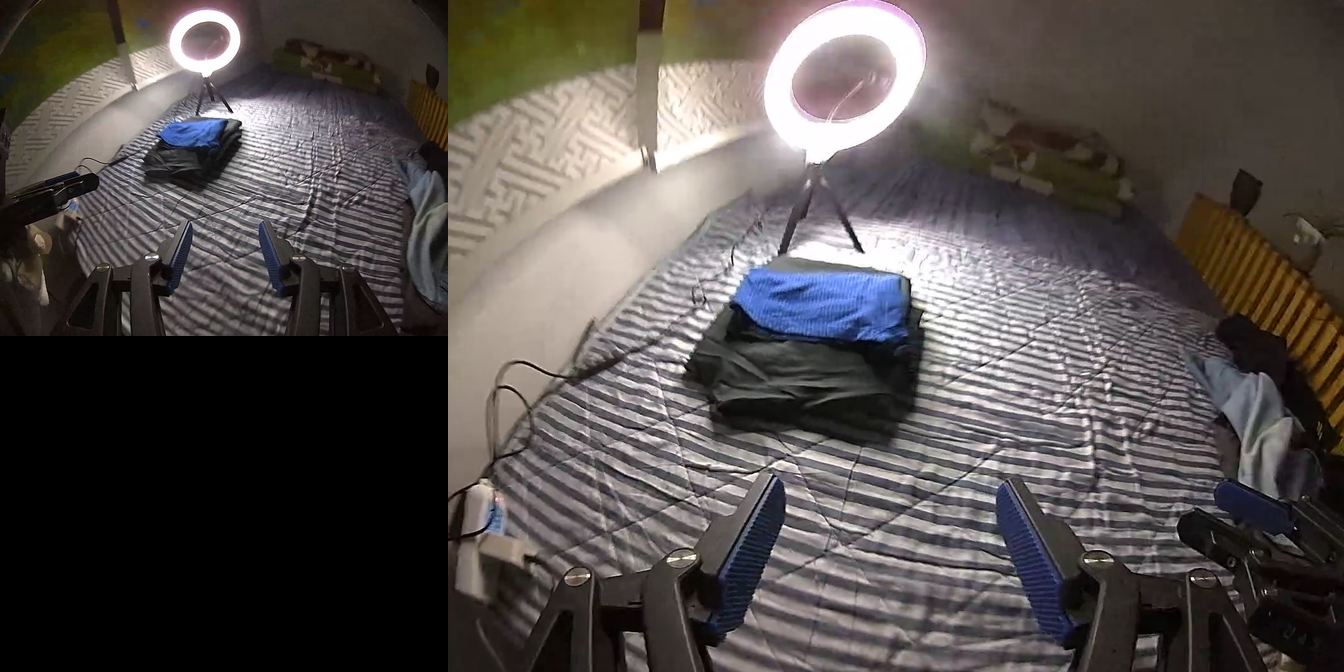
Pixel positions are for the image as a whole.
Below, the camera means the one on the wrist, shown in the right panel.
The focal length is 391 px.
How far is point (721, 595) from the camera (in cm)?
7.1
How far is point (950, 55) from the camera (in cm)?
128.5
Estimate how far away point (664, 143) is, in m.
0.409
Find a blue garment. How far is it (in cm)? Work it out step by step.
Pixel: (820, 308)
Opposite edges: (731, 299), (908, 309)
Size in pixels = sqrt((908 - 731)^2 + (309 - 299)^2) = 177 px
Physical size ≈ 21.4 cm
Depth = focal length * physical size / size in pixels = 391 * 21.4 / 177 = 47.3 cm
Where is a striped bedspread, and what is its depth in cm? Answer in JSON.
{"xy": [953, 389], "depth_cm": 46.8}
